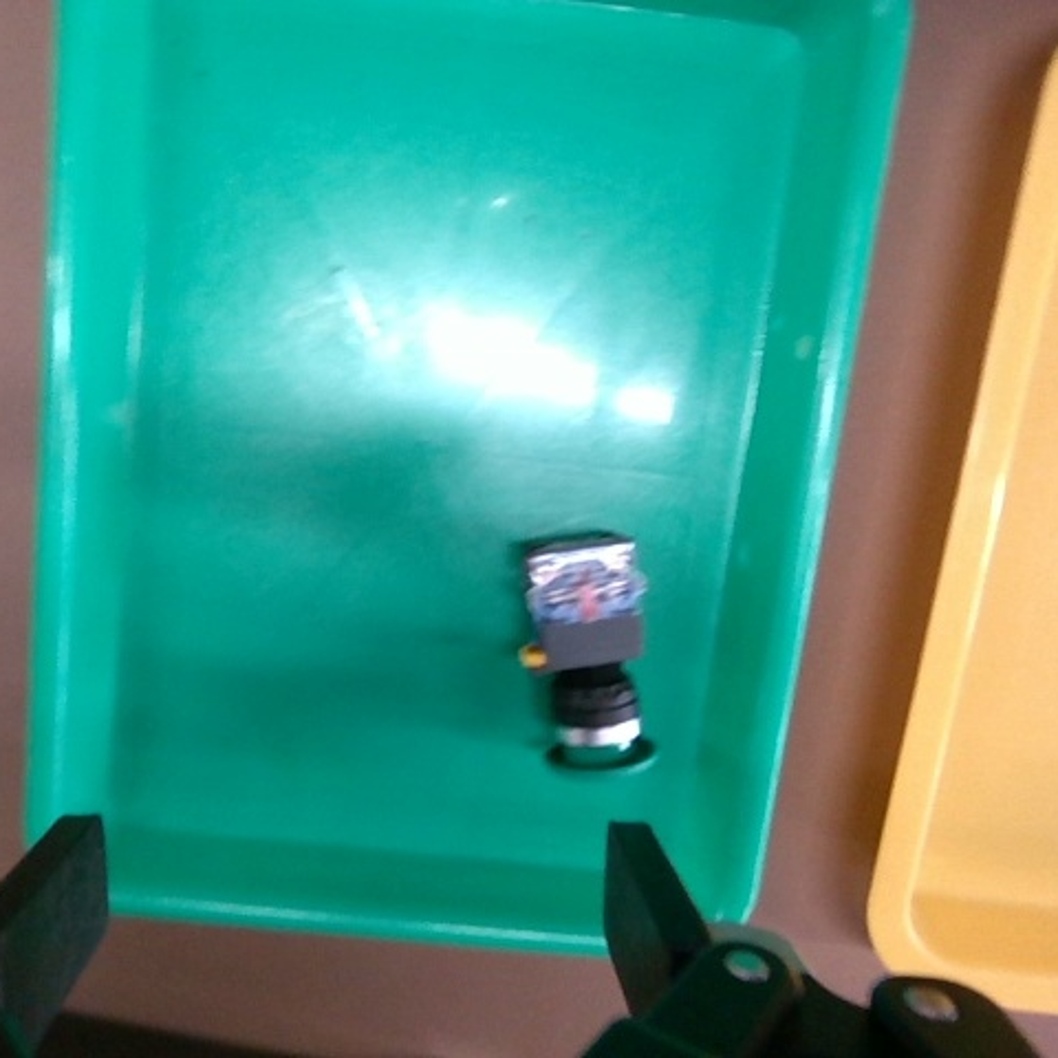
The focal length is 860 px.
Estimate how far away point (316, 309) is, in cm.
28.6
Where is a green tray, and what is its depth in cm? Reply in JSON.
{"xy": [148, 439], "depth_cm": 29.2}
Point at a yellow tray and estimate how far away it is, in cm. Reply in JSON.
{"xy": [1010, 662], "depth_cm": 30.4}
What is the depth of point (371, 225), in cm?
28.2
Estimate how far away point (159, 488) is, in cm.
29.4
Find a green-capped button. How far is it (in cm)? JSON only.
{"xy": [587, 640], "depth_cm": 27.4}
